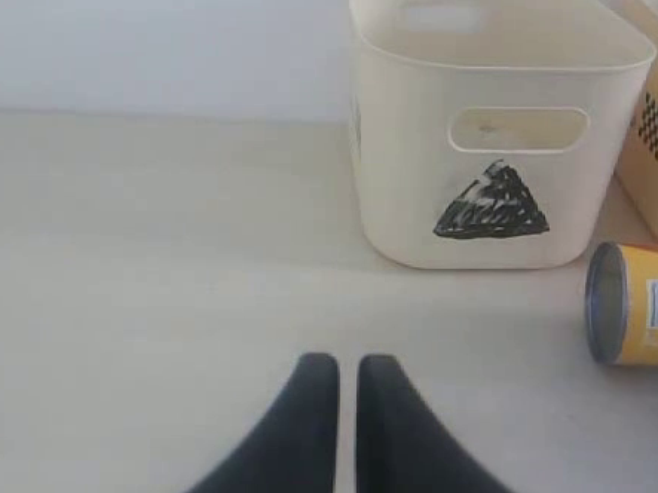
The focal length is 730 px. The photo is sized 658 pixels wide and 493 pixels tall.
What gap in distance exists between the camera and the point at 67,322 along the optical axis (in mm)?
435

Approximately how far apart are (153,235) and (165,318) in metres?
0.099

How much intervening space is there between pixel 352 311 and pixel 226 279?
86 millimetres

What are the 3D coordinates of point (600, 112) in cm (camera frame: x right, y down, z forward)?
(15.8, -7.8, 42.1)

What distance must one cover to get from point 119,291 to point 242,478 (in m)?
0.403

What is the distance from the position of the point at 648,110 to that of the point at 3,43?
21.79 inches

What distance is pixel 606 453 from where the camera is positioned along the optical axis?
35.6 cm

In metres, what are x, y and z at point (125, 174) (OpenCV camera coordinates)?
(-0.164, -0.058, 0.599)

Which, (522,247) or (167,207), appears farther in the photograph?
(167,207)

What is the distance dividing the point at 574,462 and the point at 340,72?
0.434 m

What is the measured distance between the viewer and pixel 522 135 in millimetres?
500

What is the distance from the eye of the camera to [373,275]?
1.585 feet

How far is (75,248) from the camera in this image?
50.3cm

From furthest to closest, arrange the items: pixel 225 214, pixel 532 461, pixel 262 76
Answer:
pixel 262 76, pixel 225 214, pixel 532 461

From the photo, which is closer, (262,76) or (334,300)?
(334,300)

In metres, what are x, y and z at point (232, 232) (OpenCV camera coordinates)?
(-0.069, -0.010, 0.524)

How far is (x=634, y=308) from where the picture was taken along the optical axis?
1.188ft

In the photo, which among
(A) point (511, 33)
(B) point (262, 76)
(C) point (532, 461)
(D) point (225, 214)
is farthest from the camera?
(B) point (262, 76)

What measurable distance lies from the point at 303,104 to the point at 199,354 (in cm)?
34.8

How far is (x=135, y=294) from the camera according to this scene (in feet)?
1.504

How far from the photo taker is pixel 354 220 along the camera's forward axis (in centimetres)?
54.3

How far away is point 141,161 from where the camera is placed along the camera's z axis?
62.1 cm

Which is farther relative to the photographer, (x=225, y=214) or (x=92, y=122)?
(x=92, y=122)
